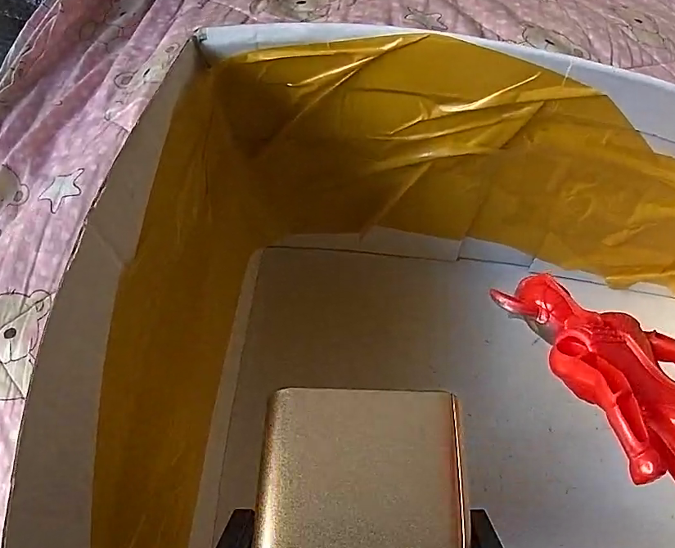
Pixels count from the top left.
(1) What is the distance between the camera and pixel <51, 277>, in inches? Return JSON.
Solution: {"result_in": 8.7}
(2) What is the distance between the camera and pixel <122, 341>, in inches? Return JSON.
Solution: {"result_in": 4.6}
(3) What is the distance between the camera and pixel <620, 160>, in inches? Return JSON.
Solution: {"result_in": 5.8}
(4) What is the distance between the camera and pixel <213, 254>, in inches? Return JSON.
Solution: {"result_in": 6.7}
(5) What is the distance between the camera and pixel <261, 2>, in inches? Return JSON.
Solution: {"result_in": 12.9}
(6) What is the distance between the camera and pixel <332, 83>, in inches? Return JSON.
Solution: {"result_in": 5.6}
